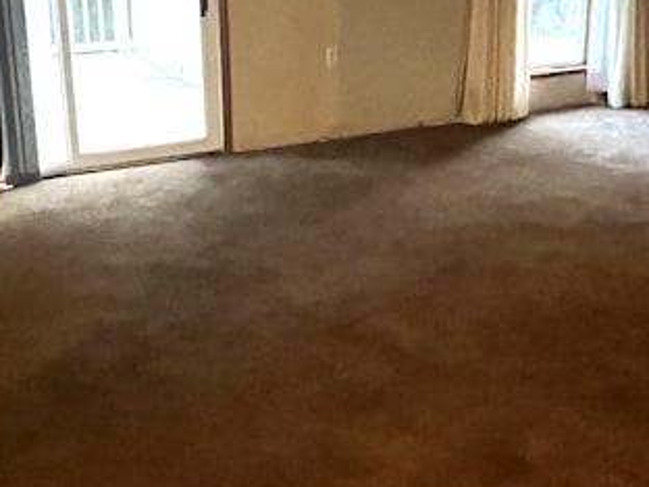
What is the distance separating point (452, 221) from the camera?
459 centimetres

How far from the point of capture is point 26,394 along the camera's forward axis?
3.17 m

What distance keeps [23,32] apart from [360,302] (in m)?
2.41

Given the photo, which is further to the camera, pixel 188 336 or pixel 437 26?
pixel 437 26

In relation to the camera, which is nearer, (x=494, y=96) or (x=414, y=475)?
(x=414, y=475)

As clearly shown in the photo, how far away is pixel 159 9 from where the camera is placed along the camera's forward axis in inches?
255

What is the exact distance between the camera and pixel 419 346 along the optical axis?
3450mm

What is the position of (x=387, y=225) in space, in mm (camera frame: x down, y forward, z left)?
(-87, 4554, -301)

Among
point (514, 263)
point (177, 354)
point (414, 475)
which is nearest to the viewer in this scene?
point (414, 475)

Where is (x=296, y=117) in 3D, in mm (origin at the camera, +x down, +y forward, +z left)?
(-775, 5832, 173)

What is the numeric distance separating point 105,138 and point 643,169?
3126 mm

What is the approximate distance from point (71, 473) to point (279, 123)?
334cm

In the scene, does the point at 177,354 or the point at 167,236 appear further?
the point at 167,236

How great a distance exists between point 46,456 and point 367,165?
300cm

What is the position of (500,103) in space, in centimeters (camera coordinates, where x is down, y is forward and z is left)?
(-94, 631, -117)

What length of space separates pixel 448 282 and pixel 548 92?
10.2 feet

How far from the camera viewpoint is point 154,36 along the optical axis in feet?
22.2

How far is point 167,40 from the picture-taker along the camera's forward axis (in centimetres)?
672

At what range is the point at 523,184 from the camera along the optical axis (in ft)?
16.8

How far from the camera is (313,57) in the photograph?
18.8 ft

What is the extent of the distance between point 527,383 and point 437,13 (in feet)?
11.2

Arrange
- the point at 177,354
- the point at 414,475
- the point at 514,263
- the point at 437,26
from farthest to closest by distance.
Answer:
the point at 437,26
the point at 514,263
the point at 177,354
the point at 414,475

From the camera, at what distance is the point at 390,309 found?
3.72 meters
